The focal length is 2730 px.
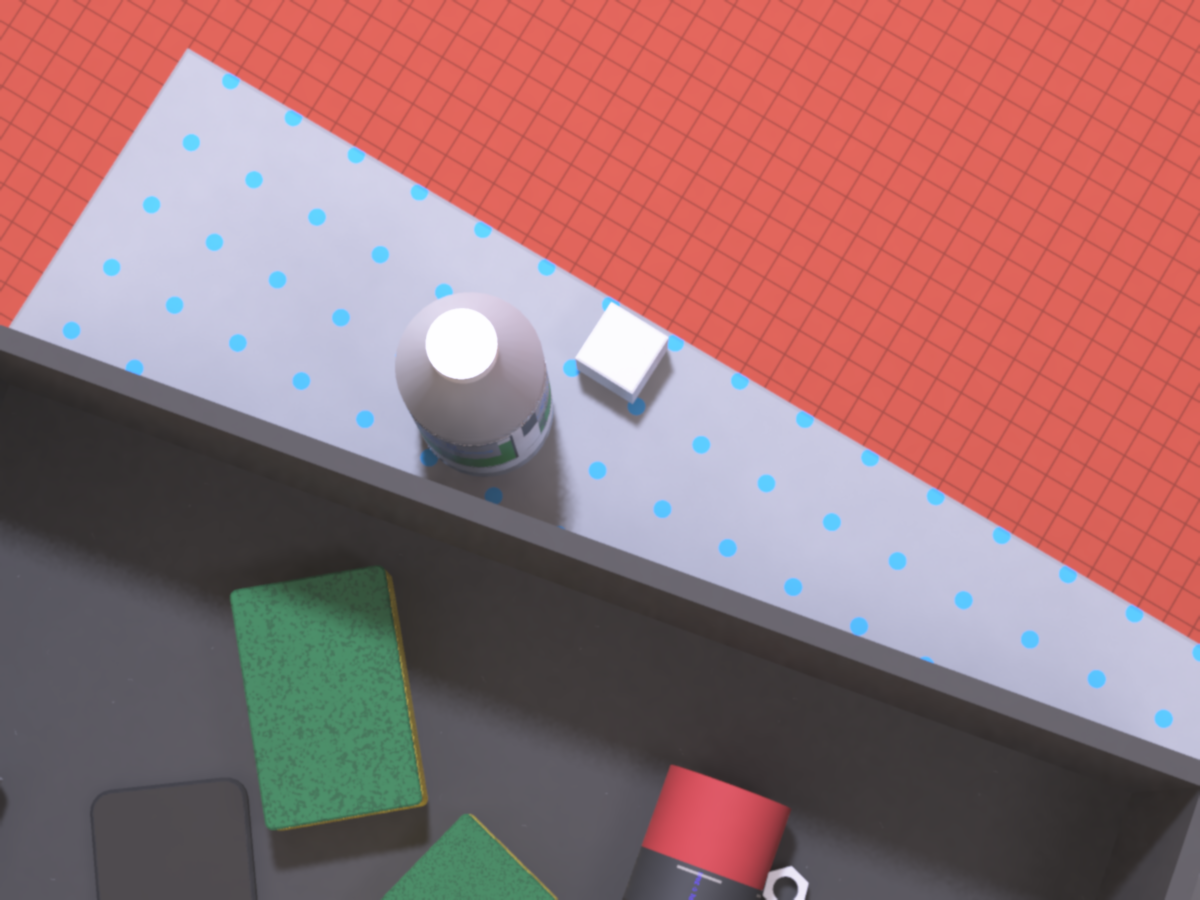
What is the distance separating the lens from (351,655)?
128.1cm

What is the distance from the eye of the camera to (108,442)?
4.386 feet

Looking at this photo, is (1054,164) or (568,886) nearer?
(568,886)

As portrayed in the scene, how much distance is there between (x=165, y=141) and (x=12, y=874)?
367 mm

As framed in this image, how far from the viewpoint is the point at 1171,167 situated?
7.540 ft

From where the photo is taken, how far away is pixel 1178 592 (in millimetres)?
2248

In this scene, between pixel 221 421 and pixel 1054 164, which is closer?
pixel 221 421

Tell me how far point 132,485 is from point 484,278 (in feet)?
0.656

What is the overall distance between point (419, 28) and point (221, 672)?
1108mm

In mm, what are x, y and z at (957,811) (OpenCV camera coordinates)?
(171, 173, 1305)

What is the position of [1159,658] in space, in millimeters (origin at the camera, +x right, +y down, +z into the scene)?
(270, 101, 1317)

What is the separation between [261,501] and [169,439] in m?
0.054

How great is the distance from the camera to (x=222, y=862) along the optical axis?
1299 millimetres

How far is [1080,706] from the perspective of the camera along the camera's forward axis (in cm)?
131.5

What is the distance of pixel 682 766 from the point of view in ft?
4.299

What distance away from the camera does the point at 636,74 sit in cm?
231.6

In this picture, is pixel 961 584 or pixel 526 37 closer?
pixel 961 584
